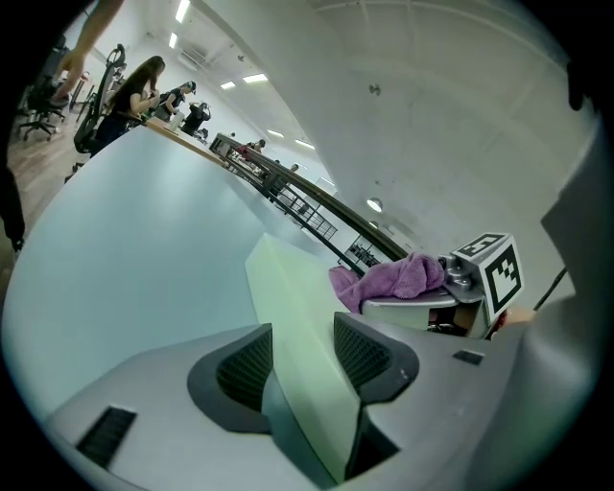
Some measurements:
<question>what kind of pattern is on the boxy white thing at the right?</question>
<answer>black and white square marker pattern</answer>
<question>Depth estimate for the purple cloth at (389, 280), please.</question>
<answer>roughly 6.3 in</answer>
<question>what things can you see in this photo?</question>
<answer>there's a gripper holding a pale green block, a light blue table, a purple cloth, a marker cube, office chairs, ceiling lights and some people in the background.</answer>
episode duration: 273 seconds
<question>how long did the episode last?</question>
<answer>the episode lasted 273 seconds.</answer>
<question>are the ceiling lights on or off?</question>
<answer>the ceiling lights are on.</answer>
